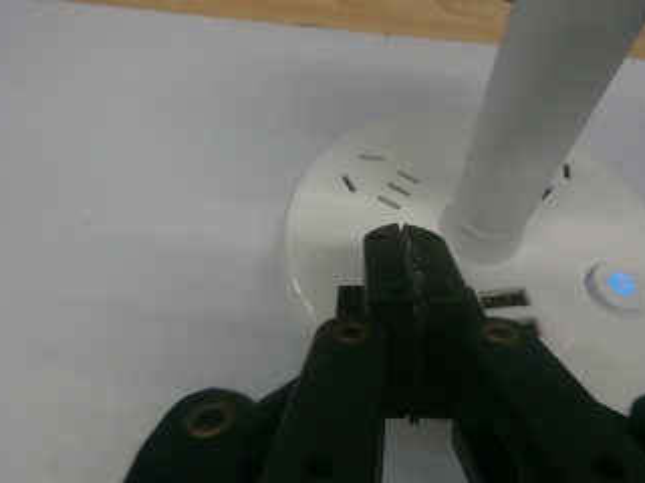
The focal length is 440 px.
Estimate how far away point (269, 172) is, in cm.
18.3
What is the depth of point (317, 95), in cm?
21.4
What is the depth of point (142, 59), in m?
0.224
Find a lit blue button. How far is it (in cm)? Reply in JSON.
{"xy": [619, 284], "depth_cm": 12.1}
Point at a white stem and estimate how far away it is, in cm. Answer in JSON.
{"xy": [547, 111], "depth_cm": 8.5}
